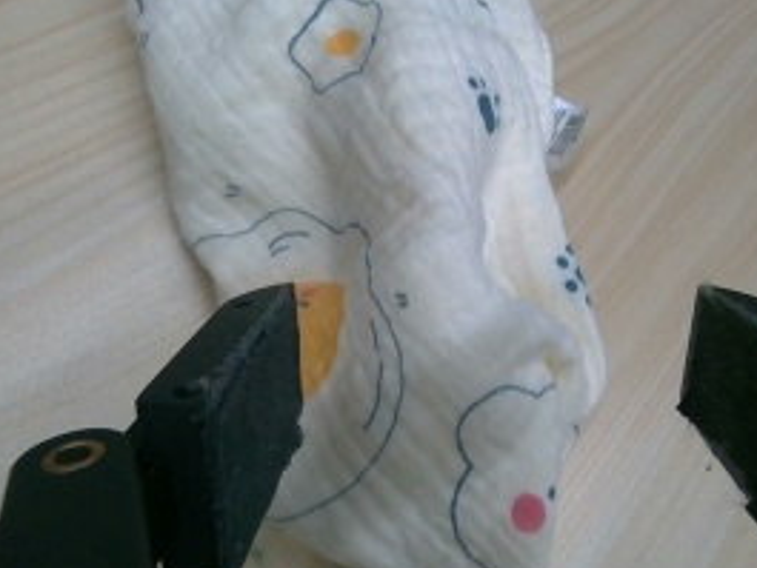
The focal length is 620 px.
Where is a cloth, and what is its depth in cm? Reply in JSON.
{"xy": [407, 275], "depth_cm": 12.6}
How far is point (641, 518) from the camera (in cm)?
18.3
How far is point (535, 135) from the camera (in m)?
0.18
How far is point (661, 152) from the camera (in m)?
0.25
